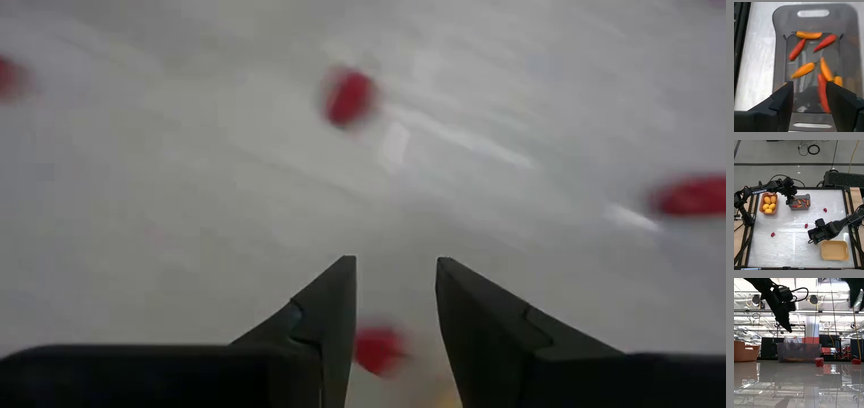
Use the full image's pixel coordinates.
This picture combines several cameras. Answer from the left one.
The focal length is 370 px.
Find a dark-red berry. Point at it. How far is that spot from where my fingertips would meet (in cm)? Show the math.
Where the fingertips would meet: pixel (399, 269), depth ≈ 10.9 cm
Dark-red berry: pixel (380, 348), depth ≈ 25.4 cm
Forward = object depth − fingertip depth = 25.4 − 10.9 = 14.5 cm
Right of the fingertips ≈ 0.1 cm
Down from the fingertips ≈ 8.0 cm
Straight-line distance = √(forward² + right² + down²) = √(14.5² + 0.1² + 8.0²) = 16.6 cm
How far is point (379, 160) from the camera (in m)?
0.26
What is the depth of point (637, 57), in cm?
23.4
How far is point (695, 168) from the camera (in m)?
0.23
